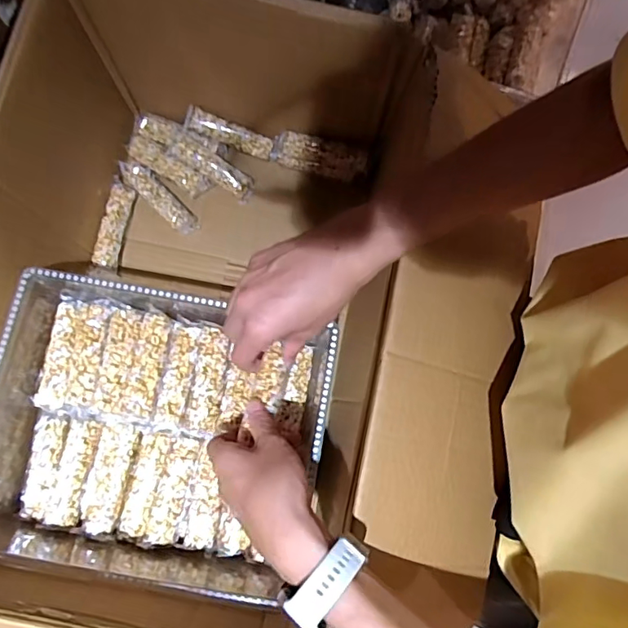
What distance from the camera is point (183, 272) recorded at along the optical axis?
0.638 metres

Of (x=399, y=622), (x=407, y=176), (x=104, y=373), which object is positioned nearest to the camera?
(x=399, y=622)

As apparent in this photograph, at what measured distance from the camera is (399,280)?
15.83 inches

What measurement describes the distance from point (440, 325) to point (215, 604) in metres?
0.293

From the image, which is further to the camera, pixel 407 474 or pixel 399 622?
pixel 407 474

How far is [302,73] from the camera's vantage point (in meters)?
0.524

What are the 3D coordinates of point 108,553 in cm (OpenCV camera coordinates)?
(-20.1, 23.4, 50.2)

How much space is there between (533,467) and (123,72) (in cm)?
57.6

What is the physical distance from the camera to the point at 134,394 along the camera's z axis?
0.495m

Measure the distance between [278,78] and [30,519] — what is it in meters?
0.508

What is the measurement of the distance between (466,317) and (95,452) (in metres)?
0.381

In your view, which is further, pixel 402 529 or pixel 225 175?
pixel 225 175

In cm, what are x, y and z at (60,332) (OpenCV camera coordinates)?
(-25.4, 1.8, 51.4)

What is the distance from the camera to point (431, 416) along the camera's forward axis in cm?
41.4

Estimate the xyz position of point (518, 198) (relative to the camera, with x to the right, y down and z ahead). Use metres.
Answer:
(0.146, -0.083, 0.367)

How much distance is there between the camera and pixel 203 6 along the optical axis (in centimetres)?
47.5

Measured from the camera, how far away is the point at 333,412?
588 millimetres

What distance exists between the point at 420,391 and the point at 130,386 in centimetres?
27.8

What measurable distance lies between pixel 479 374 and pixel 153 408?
0.304 metres

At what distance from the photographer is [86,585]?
0.410m

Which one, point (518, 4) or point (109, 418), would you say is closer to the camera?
point (109, 418)

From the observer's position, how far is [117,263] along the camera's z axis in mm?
617

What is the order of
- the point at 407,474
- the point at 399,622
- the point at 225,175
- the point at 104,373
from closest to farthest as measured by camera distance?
the point at 399,622
the point at 407,474
the point at 104,373
the point at 225,175
